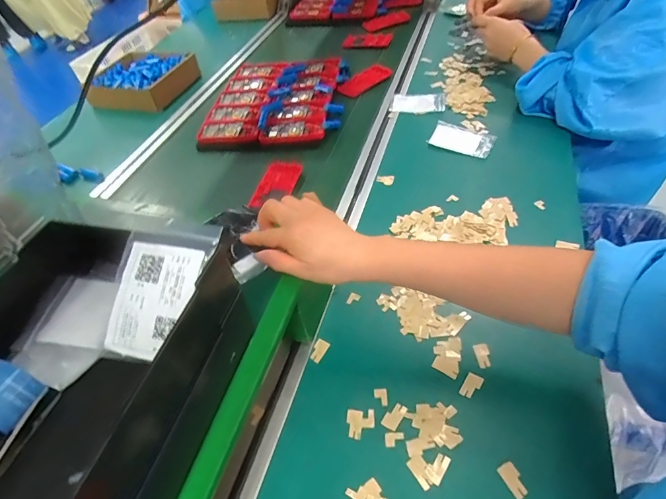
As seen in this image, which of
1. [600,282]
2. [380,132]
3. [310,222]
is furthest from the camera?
[380,132]

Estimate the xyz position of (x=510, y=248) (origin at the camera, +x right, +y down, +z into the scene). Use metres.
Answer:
(0.160, -0.001, 0.371)

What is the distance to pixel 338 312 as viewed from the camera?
503mm

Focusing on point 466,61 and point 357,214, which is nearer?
point 357,214

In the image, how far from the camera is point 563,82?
675 mm

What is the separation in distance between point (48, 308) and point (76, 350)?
46mm

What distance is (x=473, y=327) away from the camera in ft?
1.546

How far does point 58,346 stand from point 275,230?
0.672ft

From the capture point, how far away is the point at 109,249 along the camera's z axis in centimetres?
36.0

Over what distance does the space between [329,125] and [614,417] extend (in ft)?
2.048

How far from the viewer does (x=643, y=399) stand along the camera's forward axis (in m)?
0.320

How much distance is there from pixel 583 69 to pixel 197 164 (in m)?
0.684

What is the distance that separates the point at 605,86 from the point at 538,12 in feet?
1.334

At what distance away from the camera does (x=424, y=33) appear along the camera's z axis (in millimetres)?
1026

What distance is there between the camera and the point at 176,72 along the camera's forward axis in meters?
0.943

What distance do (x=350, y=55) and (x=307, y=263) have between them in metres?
0.817

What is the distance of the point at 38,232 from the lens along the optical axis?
1.080 ft

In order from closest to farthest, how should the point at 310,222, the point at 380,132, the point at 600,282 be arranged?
the point at 600,282 → the point at 310,222 → the point at 380,132

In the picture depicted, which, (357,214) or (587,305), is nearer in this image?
(587,305)

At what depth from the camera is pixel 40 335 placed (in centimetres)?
30.1

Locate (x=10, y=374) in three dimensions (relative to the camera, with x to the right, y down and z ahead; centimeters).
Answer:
(-20.4, 7.9, 25.9)

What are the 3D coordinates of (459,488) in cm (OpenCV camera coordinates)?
(11.3, 21.4, 36.8)

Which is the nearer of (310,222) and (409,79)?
(310,222)
